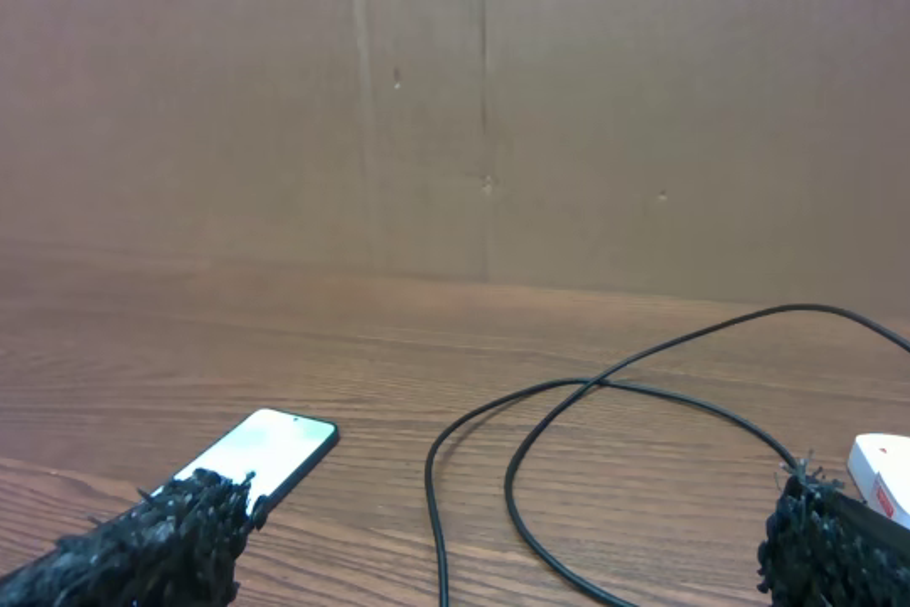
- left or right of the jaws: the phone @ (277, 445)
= left
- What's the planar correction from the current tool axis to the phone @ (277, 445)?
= left: 16.9 cm, then down: 18.1 cm
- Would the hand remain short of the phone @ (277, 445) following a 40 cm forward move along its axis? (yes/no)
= no
